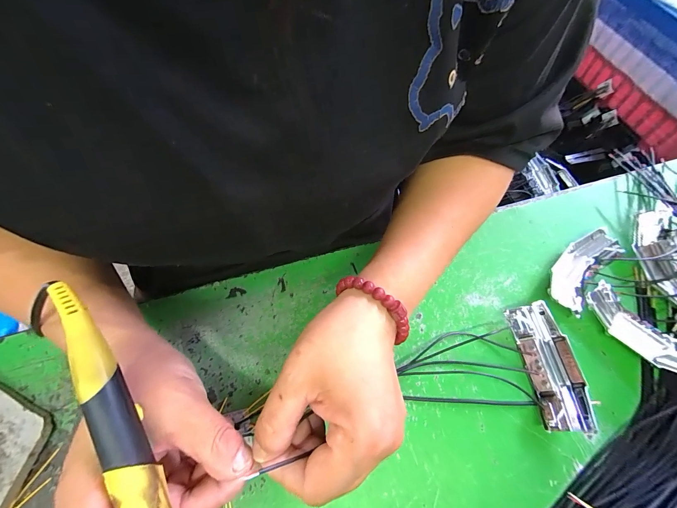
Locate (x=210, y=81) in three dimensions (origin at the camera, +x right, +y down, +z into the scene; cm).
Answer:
(-5.4, -7.3, 12.7)

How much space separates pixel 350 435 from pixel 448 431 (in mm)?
140

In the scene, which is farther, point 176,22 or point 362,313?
point 362,313

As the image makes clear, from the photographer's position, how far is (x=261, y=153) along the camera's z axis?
0.467 ft

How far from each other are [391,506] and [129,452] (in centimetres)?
18.6

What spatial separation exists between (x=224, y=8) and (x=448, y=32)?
0.095 meters

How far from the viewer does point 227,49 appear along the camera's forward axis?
0.122 metres

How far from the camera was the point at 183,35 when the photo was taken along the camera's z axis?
118 millimetres

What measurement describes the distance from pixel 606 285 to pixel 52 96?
16.03 inches

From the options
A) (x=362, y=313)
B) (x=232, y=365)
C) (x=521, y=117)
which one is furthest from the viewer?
(x=232, y=365)

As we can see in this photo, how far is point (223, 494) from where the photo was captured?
15.5 centimetres

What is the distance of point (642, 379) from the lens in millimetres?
254

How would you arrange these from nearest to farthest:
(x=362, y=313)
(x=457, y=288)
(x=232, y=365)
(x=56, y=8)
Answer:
(x=56, y=8)
(x=362, y=313)
(x=232, y=365)
(x=457, y=288)

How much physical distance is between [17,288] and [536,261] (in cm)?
43.5

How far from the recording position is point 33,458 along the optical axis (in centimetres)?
23.2

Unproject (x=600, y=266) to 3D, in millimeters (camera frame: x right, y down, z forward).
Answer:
(258, 12, 293)

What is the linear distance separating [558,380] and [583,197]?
0.220 meters

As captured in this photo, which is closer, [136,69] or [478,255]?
[136,69]

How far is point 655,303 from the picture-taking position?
0.283 m

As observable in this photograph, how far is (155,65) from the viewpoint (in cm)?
12.1

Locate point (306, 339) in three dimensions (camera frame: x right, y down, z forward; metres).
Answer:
(-0.019, 0.049, 0.173)

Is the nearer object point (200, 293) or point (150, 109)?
point (150, 109)

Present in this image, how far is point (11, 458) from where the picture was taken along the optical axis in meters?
0.227
